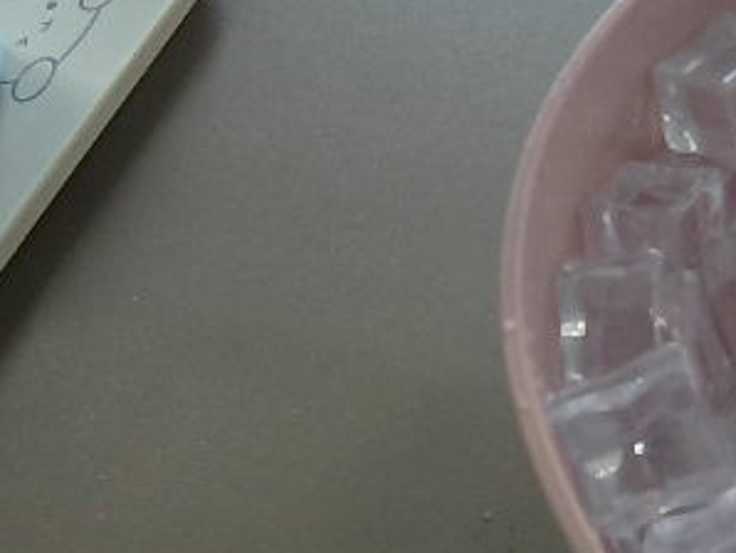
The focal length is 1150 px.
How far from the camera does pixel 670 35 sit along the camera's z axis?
22.1cm

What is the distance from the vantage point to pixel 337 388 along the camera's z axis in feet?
0.936

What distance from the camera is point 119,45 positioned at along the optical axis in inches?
14.68

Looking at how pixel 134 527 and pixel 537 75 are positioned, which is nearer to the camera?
pixel 134 527

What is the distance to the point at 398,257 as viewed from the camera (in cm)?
30.4

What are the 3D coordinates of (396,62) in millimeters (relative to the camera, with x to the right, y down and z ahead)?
(9, -63, 346)

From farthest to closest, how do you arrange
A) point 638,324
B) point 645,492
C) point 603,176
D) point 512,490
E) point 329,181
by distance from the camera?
point 329,181 → point 512,490 → point 603,176 → point 638,324 → point 645,492

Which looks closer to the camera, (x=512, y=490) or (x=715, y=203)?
(x=715, y=203)

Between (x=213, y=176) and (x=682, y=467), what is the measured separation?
0.194m

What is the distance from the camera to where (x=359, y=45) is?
0.354 m

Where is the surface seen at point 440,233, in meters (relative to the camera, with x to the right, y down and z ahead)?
(0.019, -0.011, 0.306)

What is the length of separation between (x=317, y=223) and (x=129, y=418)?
0.072 metres

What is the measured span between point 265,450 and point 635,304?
118mm

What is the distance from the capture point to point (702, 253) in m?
0.216

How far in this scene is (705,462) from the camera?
0.176m

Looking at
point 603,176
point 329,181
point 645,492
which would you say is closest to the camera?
point 645,492

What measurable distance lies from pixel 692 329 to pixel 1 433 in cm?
18.1

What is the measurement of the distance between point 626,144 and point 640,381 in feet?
0.179

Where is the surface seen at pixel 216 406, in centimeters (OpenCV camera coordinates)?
(-3.8, 3.3, 29.0)

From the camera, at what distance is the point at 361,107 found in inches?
13.32

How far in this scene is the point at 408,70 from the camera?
0.343m

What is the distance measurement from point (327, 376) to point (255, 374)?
0.062ft

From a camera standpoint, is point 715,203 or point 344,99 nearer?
point 715,203
